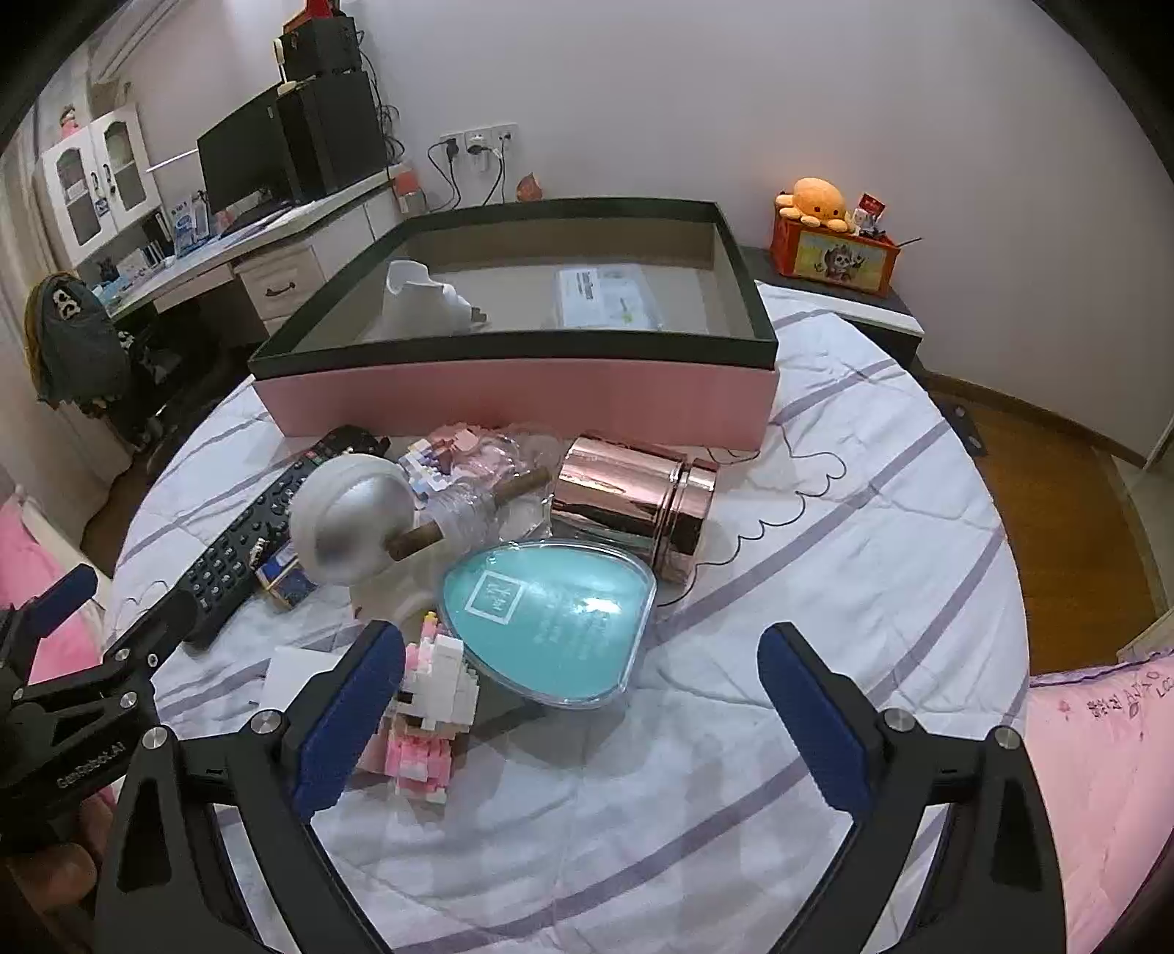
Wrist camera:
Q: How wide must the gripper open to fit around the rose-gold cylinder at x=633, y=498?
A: 0.050 m
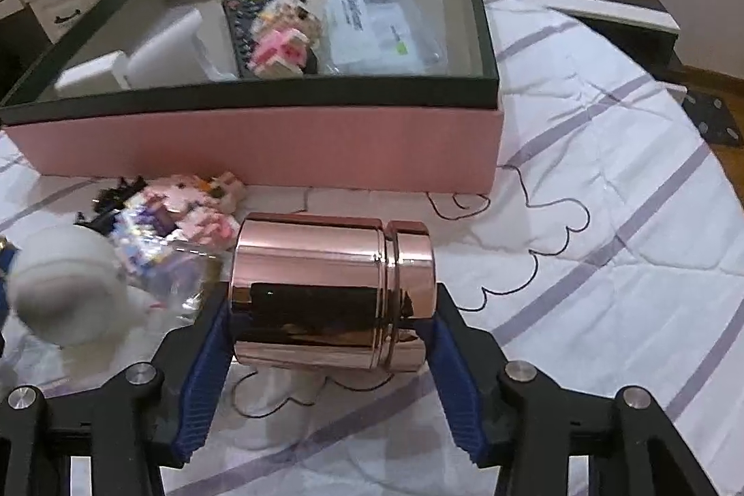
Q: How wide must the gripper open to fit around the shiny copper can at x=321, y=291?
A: 0.051 m
